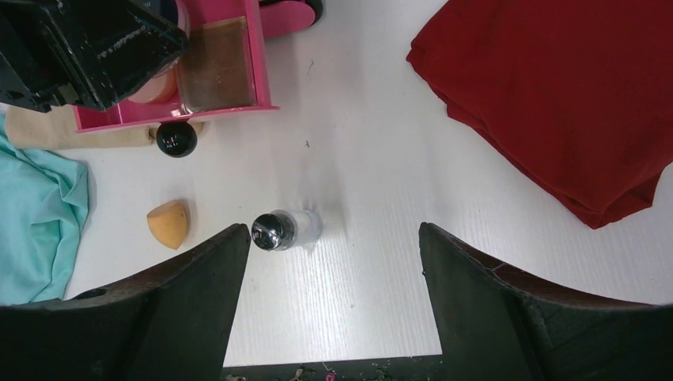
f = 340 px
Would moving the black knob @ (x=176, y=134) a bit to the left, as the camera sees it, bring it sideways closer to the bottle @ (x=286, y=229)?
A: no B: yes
A
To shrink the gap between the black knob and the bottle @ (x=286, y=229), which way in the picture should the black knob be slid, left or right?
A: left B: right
B
